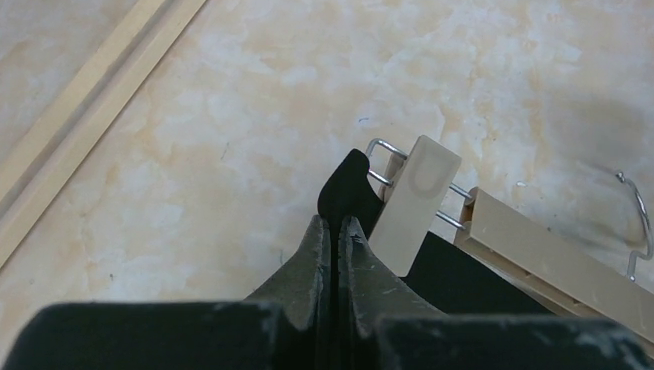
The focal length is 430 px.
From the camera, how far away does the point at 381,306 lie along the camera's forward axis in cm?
7.8

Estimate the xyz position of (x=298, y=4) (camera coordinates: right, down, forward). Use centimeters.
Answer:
(-2.1, -13.5, 31.9)

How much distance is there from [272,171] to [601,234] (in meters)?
0.207

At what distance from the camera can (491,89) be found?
28.9cm

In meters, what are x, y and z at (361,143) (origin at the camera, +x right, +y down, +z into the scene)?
(0.023, -0.027, 0.285)

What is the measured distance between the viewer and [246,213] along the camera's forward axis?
277mm

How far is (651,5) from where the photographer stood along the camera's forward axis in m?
0.298

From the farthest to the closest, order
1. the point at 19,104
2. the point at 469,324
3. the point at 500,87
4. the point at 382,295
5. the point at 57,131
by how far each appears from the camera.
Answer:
the point at 19,104 → the point at 500,87 → the point at 57,131 → the point at 382,295 → the point at 469,324

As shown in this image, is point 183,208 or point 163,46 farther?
point 163,46

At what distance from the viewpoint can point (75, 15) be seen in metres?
0.331

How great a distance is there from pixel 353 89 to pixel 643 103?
0.635ft

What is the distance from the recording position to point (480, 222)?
0.179 m

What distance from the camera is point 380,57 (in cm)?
30.2

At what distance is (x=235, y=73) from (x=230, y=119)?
3.6cm

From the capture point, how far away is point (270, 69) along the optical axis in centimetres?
30.5

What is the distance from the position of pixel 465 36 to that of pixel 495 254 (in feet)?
0.607

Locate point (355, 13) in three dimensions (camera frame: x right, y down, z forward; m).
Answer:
(0.021, -0.126, 0.314)

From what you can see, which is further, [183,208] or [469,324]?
[183,208]

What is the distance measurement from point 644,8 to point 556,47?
7.4cm

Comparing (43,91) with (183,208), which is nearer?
(183,208)

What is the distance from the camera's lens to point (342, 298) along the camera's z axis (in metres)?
0.085

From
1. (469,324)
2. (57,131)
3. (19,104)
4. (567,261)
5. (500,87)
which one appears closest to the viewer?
(469,324)

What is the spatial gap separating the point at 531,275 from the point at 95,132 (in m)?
0.273
